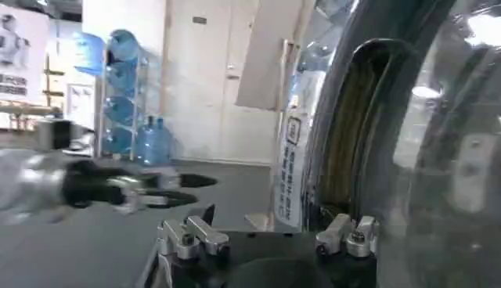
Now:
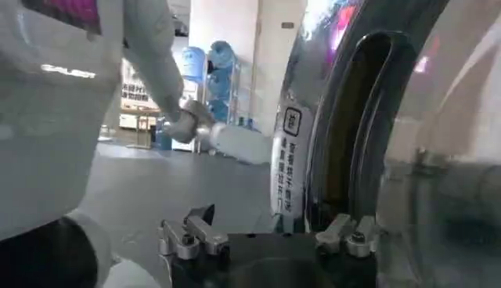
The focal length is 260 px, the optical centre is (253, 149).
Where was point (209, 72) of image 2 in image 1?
[109, 64]
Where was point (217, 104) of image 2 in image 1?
[120, 101]
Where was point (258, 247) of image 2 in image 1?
on the gripper
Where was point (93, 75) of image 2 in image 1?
out of view
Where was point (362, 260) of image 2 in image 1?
on the gripper
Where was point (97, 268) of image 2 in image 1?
out of view
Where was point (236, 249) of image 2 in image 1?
on the gripper
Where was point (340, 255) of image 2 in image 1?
on the gripper
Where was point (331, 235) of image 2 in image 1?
on the gripper
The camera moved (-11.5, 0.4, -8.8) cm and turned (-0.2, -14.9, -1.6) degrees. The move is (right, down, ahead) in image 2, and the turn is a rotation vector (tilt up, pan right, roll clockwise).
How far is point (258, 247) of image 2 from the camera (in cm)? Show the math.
Match in image 1: it moves with the camera, so can't triangulate
Depth ≈ 14.4 cm
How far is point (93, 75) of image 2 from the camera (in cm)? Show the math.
Match in image 1: out of view, so can't triangulate
Depth ≈ 24.1 cm
